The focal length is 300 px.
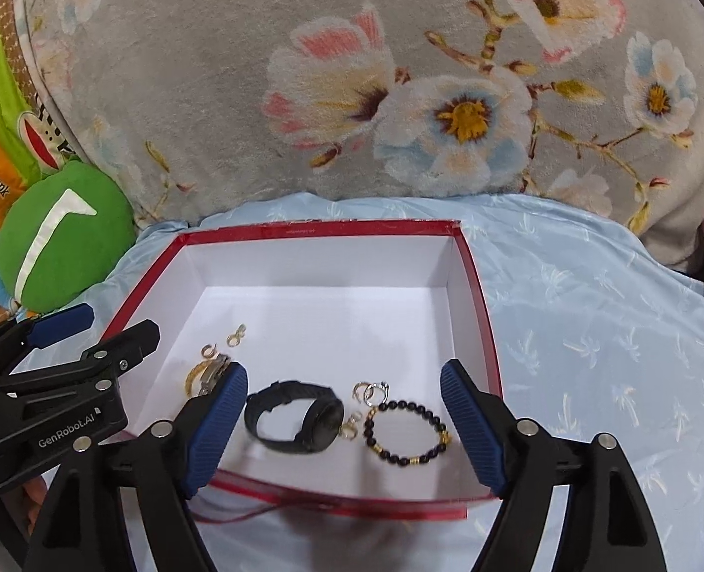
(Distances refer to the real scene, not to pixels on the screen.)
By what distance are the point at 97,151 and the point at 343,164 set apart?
1.647 feet

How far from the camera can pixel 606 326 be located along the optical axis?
10.57 inches

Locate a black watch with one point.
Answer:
(298, 421)

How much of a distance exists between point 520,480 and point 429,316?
0.884ft

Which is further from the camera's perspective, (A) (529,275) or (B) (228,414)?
(A) (529,275)

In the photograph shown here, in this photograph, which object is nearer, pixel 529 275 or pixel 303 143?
pixel 529 275

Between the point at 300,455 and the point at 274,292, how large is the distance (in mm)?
202

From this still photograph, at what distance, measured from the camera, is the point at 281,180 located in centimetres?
44.7

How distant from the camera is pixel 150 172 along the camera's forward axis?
43.6 centimetres

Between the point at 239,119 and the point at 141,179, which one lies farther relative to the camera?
the point at 141,179

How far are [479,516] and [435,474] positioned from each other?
0.052 metres

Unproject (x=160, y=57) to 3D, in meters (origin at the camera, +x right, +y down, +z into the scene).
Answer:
(-0.258, -0.314, 0.267)

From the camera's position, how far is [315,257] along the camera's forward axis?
0.335 m

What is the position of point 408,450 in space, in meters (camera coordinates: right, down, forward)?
(0.046, 0.131, 0.216)

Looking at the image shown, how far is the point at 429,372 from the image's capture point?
269 mm

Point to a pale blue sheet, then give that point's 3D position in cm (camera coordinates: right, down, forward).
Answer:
[590, 327], at (27.6, 4.7, 27.3)

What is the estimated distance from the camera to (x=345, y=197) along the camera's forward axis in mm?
459

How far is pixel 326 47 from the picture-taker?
26.8 cm

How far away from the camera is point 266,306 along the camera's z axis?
35.3cm

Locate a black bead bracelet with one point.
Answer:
(407,430)
